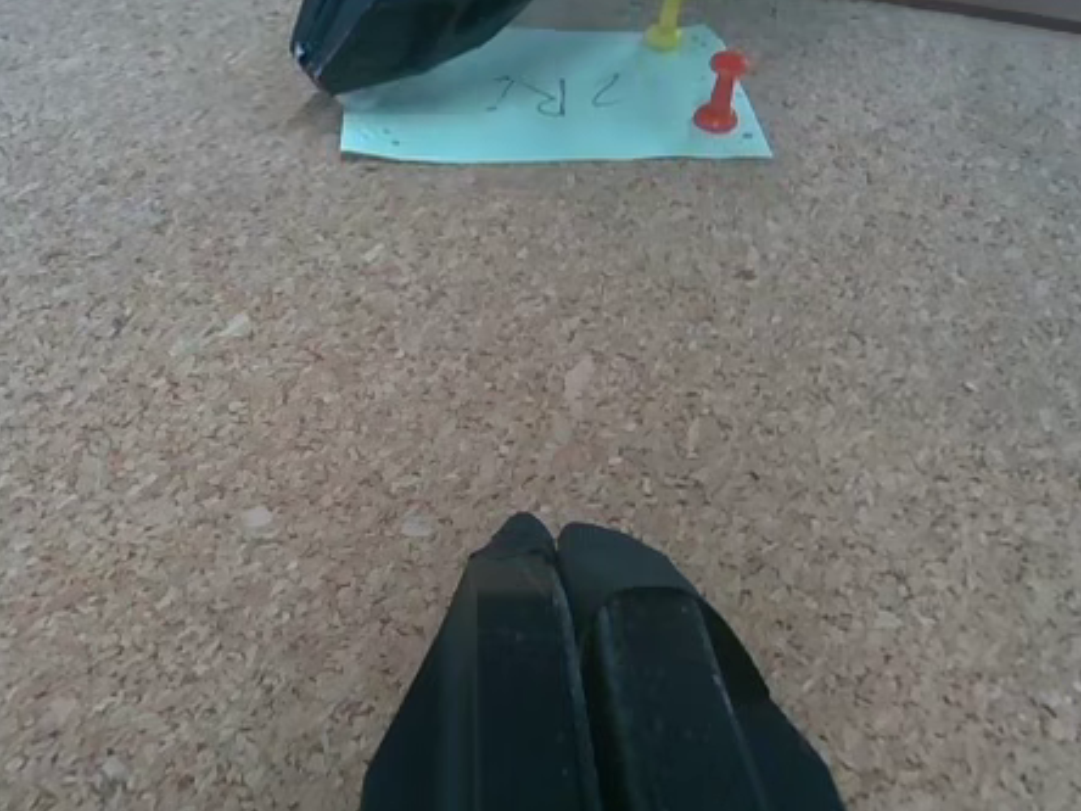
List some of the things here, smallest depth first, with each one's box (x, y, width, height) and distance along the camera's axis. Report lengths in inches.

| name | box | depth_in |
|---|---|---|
| red push pin | [694, 49, 53, 85] | 6.6 |
| light green paper note | [341, 24, 431, 139] | 7.1 |

